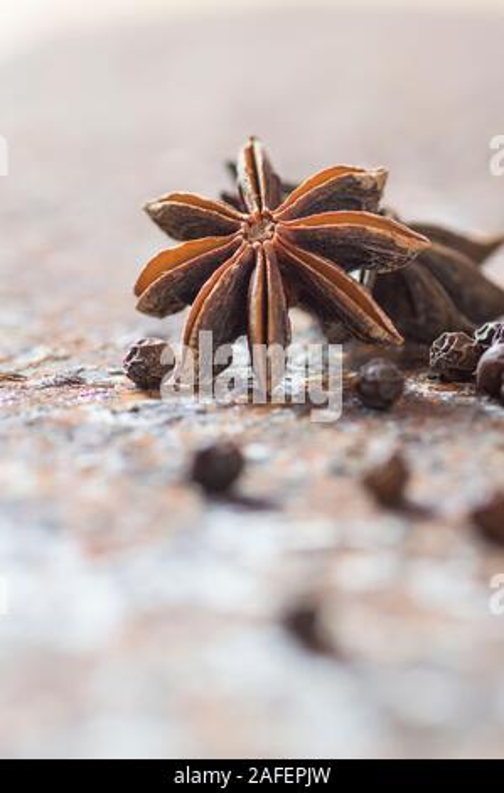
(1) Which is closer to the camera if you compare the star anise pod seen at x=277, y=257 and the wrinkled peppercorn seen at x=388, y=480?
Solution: I'd say the wrinkled peppercorn.
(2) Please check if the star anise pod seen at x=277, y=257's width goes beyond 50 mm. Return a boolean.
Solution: false
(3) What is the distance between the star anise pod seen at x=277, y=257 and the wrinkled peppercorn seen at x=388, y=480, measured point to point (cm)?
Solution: 4.3 cm
